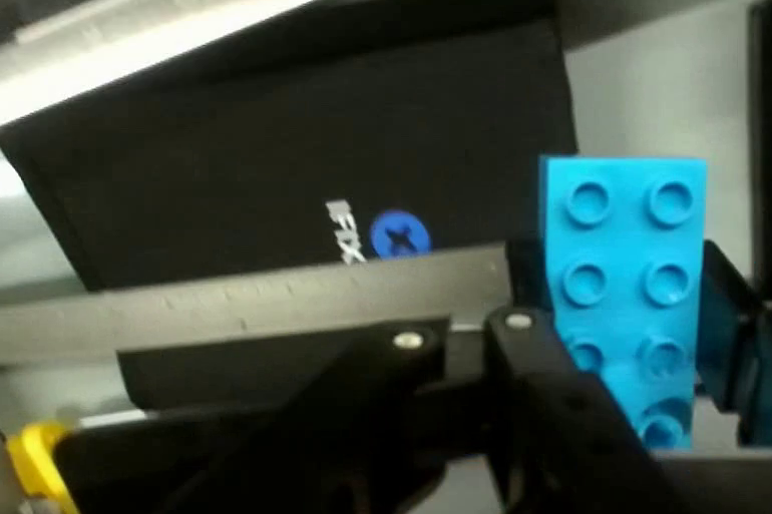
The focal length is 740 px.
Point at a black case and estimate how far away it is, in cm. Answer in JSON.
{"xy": [290, 143], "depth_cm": 26.4}
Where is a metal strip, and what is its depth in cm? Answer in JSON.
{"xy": [241, 303], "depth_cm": 27.4}
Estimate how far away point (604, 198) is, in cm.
15.3
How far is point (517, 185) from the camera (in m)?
0.266
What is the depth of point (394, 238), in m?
0.273
